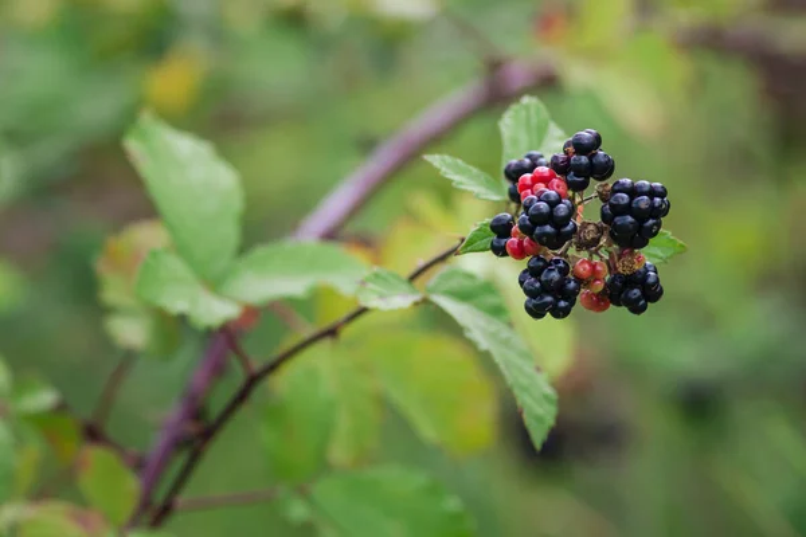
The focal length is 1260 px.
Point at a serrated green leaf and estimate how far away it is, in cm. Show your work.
Pixel: (499, 347)
Edge pixels: (445, 270), (552, 424)
Apparent size = sqrt((552 - 445)^2 + (424 - 270)^2) = 188 px
Real size ≈ 4.6 cm
Depth = focal length * real size / apparent size = 1260 * 4.6 / 188 = 30.8 cm
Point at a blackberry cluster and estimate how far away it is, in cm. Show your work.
Pixel: (589, 238)
Edge pixels: (538, 152), (634, 313)
Apparent size = sqrt((634 - 538)^2 + (313 - 152)^2) = 187 px
Real size ≈ 4.2 cm
Depth = focal length * real size / apparent size = 1260 * 4.2 / 187 = 28.3 cm
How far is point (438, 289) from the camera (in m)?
0.318
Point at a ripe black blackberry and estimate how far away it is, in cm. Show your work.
Pixel: (634, 212)
Edge pixels: (618, 245), (650, 183)
Apparent size = sqrt((650 - 618)^2 + (245 - 183)^2) = 70 px
Real size ≈ 1.6 cm
Depth = focal length * real size / apparent size = 1260 * 1.6 / 70 = 28.8 cm
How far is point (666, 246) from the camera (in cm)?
29.8
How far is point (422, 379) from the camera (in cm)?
39.3
